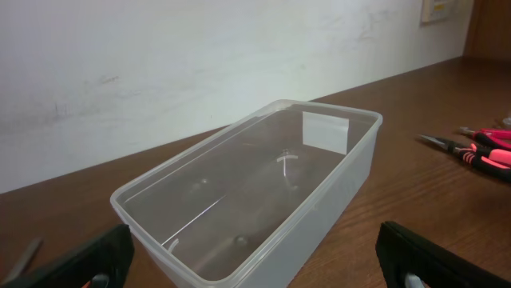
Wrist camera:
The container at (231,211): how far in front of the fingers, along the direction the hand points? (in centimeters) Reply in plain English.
The container at (231,211) lies ahead of the gripper tips, along the gripper axis, by 22.4 centimeters.
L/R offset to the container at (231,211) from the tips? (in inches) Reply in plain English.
Lining my fingers up with the container at (231,211) takes a sideways move of 1.4 inches to the left.
